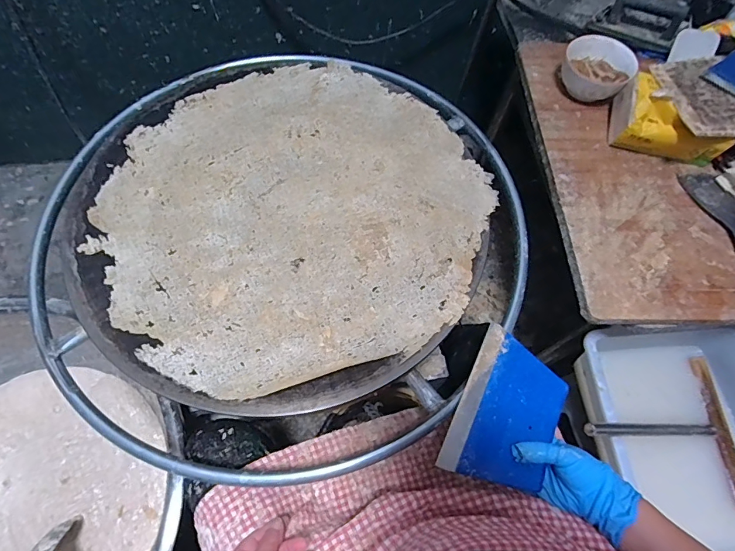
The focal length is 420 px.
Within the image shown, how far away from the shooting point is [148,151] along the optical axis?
0.621 metres

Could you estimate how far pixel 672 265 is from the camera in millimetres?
596

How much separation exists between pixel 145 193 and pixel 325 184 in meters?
0.254

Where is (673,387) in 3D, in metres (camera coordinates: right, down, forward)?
(0.536, 0.196, 0.730)

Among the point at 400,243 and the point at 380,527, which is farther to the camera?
the point at 400,243

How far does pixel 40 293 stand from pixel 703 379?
1.056m

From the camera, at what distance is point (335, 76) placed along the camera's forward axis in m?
0.700

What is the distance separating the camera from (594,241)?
0.605 meters

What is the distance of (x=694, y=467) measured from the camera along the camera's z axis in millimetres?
669

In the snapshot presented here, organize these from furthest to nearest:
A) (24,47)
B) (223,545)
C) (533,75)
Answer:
1. (24,47)
2. (533,75)
3. (223,545)

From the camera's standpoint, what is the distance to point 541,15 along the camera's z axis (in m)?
0.885

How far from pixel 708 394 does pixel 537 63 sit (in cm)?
66.3

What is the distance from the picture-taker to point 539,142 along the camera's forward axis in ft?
2.308

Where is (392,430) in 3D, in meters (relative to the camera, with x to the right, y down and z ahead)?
(0.035, 0.219, 0.590)

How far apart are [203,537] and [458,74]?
115.0cm

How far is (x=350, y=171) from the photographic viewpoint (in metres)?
0.623

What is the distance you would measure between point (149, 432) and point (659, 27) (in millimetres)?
1244

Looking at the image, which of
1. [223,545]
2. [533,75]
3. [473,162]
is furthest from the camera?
[533,75]

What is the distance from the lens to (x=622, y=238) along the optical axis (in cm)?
61.0

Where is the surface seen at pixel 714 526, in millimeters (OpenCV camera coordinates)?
(530, 383, 636)

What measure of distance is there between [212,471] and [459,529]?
27.9 cm

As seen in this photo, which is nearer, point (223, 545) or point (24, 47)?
point (223, 545)

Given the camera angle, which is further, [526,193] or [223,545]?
[526,193]
